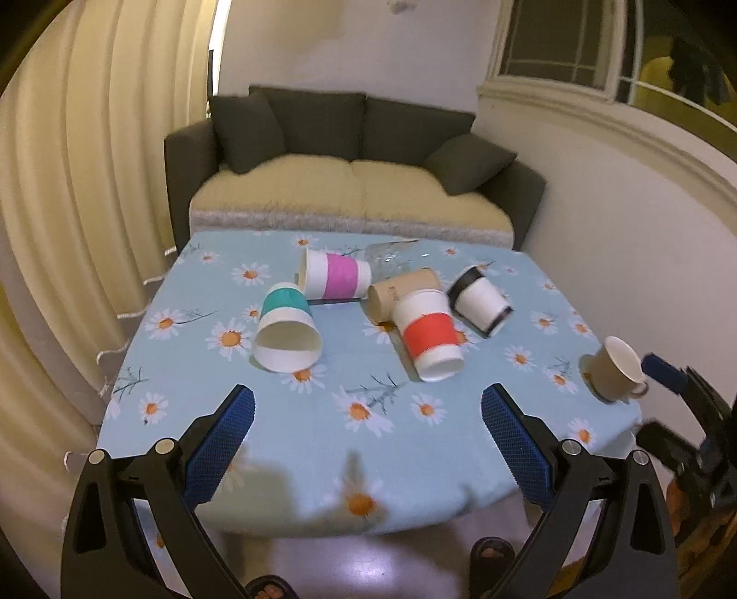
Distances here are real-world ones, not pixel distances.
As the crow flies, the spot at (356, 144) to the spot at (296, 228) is 0.638 meters.
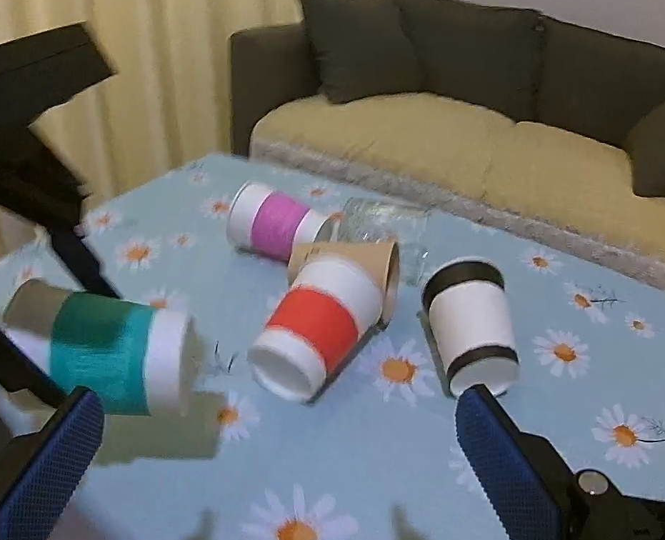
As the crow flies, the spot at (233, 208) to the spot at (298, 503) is 0.288 meters.
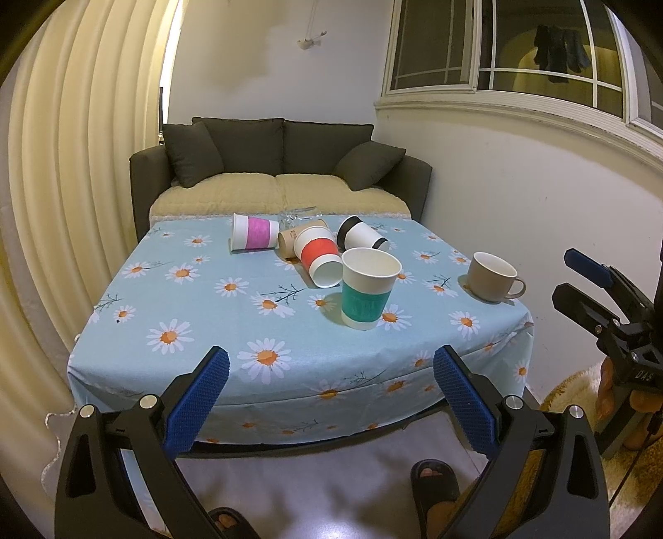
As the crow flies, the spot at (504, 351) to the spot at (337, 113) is 1.609 meters.
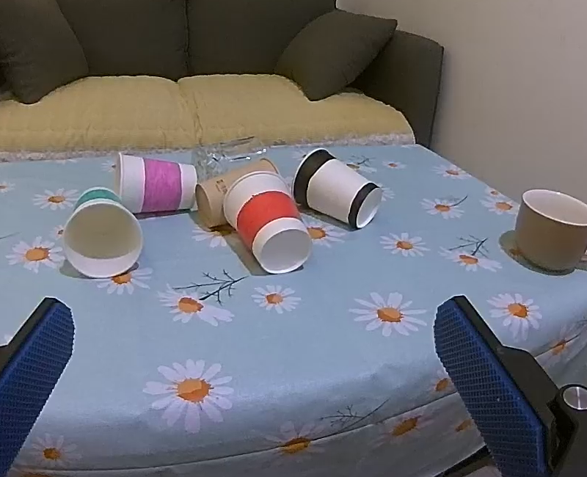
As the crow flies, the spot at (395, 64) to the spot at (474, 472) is 1.040 meters.
